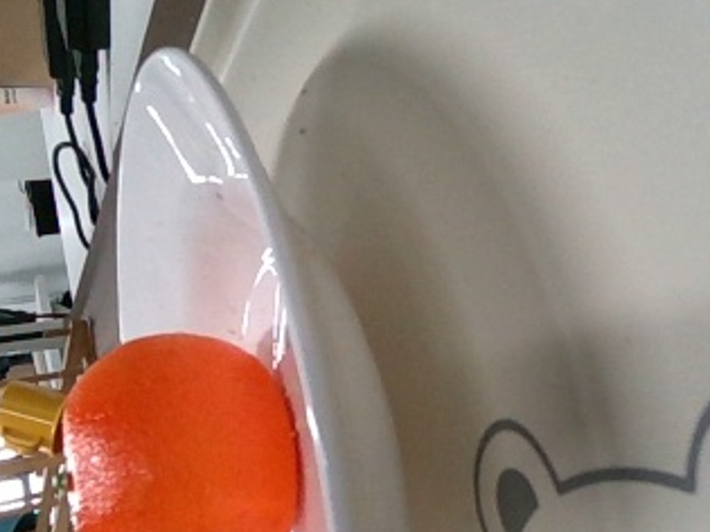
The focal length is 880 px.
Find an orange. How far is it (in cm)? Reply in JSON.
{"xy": [183, 465], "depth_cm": 20.9}
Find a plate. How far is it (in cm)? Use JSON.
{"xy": [213, 262], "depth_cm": 25.0}
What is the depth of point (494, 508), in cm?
18.7
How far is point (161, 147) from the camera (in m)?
0.233
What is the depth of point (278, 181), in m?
0.287
